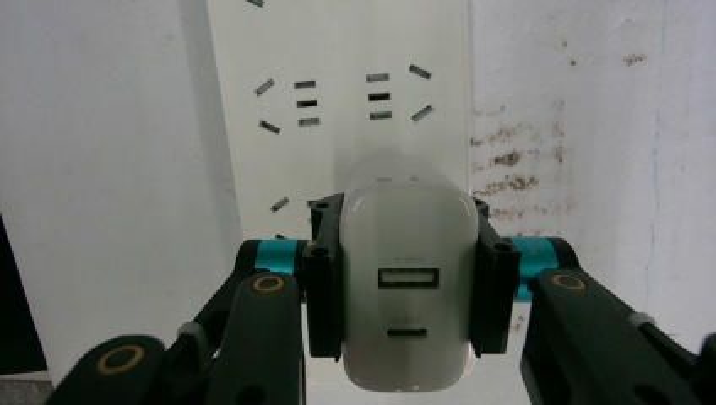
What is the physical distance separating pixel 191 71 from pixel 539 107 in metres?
0.148

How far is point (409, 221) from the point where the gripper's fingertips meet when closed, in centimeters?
3.5

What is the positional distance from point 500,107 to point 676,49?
69 millimetres

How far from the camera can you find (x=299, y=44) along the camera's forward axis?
0.410 ft

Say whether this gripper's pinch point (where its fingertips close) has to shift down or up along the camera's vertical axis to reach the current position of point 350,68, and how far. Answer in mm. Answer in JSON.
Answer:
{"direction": "up", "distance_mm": 52}

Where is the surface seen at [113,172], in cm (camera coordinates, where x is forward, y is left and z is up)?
(17.0, 11.4, 1.4)

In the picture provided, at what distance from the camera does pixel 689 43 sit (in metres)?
0.142

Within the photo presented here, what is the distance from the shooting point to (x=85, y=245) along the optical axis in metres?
0.179

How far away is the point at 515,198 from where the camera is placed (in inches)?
6.25

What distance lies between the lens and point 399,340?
0.279 feet

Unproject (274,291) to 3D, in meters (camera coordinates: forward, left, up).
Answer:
(0.068, 0.016, -0.017)

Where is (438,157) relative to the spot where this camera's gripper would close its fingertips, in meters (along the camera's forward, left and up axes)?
(0.017, -0.020, 0.022)

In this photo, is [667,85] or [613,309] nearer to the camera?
[613,309]

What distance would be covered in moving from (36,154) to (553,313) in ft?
0.715

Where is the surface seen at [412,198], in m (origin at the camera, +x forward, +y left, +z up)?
(0.077, -0.012, 0.001)

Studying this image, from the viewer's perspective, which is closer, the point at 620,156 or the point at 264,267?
the point at 264,267

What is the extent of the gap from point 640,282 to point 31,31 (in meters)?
0.290

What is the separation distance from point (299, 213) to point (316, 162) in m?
0.020

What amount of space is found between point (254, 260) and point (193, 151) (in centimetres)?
10.2

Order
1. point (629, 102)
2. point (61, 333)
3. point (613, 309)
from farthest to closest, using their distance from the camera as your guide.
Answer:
point (61, 333) > point (629, 102) > point (613, 309)

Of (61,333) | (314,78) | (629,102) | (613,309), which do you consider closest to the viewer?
(613,309)

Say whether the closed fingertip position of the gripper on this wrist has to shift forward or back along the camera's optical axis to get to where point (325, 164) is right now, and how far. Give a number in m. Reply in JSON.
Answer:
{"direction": "forward", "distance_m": 0.020}

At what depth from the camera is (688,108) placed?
5.76 inches

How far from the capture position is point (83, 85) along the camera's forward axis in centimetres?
16.3

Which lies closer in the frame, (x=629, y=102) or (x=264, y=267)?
(x=264, y=267)

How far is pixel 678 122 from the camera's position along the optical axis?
0.148 metres

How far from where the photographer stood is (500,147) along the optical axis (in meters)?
0.155
